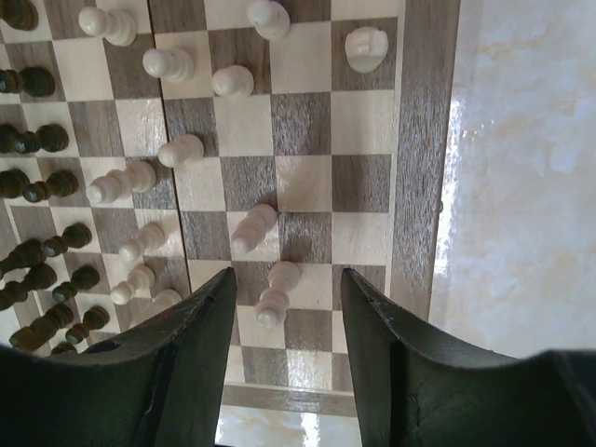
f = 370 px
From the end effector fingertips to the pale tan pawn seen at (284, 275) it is 0.052 meters.
